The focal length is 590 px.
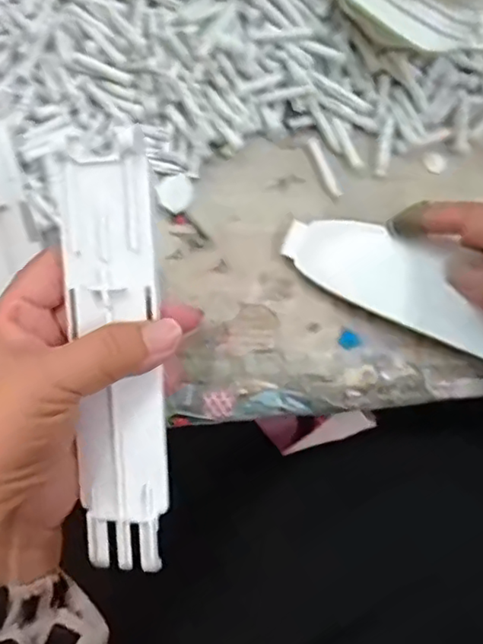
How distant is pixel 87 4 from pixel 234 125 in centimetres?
11.9

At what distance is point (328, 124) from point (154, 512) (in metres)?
0.247

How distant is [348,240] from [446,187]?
76 mm

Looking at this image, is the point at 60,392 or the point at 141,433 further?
the point at 141,433

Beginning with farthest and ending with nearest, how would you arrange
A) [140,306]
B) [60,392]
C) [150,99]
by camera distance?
[150,99] → [140,306] → [60,392]

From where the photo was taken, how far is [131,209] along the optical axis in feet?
0.763

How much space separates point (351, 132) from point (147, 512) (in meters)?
0.250

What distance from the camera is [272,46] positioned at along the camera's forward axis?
0.357 m

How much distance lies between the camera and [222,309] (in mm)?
343

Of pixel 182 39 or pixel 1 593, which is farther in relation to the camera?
pixel 182 39

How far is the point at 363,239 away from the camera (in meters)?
0.337

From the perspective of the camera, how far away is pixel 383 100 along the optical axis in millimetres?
373

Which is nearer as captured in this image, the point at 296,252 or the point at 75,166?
the point at 75,166

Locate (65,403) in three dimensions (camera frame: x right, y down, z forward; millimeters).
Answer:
(-66, 30, 221)

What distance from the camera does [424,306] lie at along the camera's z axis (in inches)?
12.78

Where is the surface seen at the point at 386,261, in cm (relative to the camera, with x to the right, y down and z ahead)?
(7.8, -3.4, 33.1)

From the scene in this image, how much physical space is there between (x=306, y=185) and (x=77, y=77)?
0.158m

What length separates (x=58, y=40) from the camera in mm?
345

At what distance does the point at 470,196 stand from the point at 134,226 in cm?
22.7

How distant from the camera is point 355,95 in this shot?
0.363 m

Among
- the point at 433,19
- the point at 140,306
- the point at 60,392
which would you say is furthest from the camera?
the point at 433,19

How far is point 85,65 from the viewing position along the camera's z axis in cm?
34.5

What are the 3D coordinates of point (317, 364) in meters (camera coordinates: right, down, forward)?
(0.042, 0.023, 0.340)
